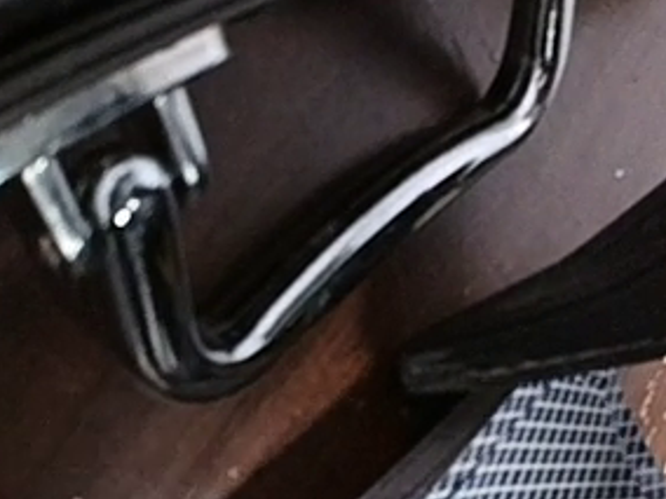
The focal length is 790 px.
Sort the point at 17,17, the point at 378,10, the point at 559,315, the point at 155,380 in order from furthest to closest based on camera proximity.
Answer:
the point at 378,10 → the point at 559,315 → the point at 155,380 → the point at 17,17

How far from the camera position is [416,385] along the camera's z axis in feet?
0.381

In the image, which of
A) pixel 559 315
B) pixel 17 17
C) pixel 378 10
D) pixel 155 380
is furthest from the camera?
pixel 378 10

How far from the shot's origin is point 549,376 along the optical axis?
0.107 meters

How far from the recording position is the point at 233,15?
7.1cm

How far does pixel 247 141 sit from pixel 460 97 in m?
0.051

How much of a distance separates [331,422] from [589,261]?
1.89 inches

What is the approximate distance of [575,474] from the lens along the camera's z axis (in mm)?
123

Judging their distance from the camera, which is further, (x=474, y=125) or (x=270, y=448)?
(x=474, y=125)

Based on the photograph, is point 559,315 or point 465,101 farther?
point 465,101

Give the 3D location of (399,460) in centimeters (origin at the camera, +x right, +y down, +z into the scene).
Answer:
(1.1, 3.4, 12.3)

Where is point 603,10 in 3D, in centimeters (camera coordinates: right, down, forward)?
(6.9, -6.2, 18.9)

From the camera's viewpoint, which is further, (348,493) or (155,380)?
(348,493)

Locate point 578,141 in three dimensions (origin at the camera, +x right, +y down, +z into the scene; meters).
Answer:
(0.055, -0.025, 0.171)

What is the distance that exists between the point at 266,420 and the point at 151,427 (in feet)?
0.059

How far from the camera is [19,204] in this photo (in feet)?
0.207

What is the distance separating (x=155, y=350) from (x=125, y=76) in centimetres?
2.9

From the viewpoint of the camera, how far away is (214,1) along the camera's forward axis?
0.068 meters

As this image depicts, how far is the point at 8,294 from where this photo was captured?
3.38 inches

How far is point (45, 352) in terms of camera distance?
8.8 cm

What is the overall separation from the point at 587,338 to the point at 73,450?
0.067 meters

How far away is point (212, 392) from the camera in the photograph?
90 mm

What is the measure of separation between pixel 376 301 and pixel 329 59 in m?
0.039
